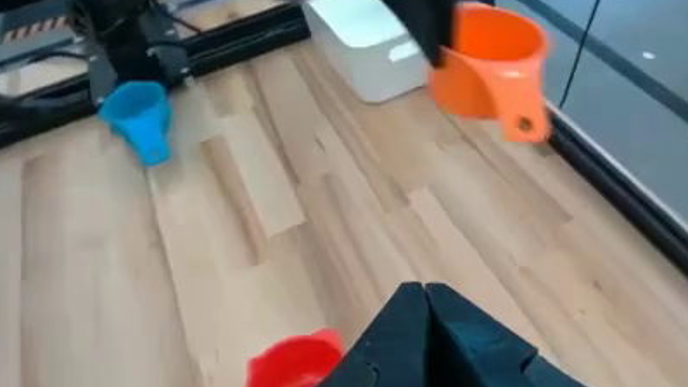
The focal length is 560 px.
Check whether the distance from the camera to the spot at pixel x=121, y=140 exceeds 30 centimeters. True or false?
true
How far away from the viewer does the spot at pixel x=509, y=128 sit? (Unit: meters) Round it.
0.33 meters
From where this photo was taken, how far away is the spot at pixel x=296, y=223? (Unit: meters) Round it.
0.54 meters
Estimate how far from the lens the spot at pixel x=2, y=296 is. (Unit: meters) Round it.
0.54 meters
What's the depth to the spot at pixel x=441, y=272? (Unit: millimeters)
475 millimeters
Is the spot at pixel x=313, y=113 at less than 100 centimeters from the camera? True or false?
true
